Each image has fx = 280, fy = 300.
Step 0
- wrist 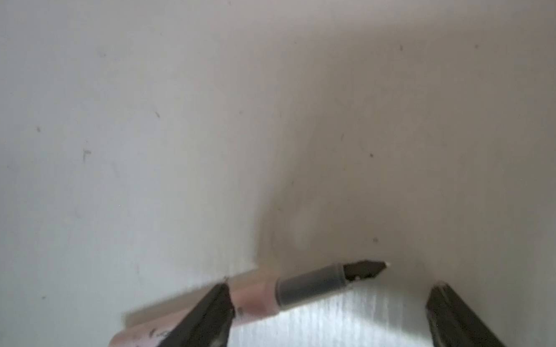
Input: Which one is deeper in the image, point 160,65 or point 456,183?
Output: point 160,65
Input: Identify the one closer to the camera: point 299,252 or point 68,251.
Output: point 299,252
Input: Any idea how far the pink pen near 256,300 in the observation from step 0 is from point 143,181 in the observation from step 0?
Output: 2.5 inches
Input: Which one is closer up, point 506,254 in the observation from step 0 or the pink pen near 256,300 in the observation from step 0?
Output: point 506,254 in the observation from step 0
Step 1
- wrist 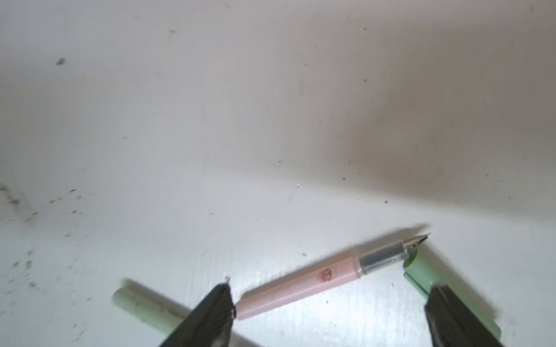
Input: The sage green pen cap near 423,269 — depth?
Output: 5.7 inches
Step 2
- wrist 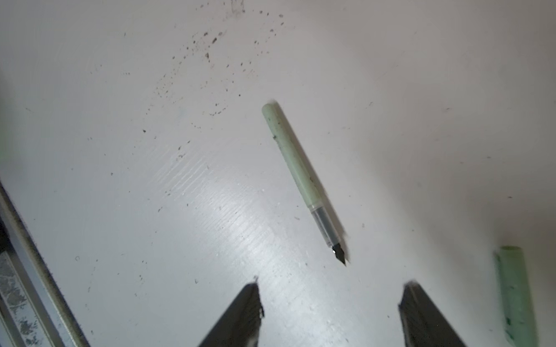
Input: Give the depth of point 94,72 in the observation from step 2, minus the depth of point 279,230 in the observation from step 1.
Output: 4.2 inches
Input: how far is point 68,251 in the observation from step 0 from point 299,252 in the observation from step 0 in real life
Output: 4.2 inches
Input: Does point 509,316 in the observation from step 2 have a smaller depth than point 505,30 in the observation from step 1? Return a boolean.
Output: false
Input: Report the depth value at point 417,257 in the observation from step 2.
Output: 7.2 inches
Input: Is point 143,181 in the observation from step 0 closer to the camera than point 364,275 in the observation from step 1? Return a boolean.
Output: true
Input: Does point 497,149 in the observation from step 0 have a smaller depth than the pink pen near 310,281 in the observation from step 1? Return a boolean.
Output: true
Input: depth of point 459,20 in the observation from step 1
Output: 5.3 inches
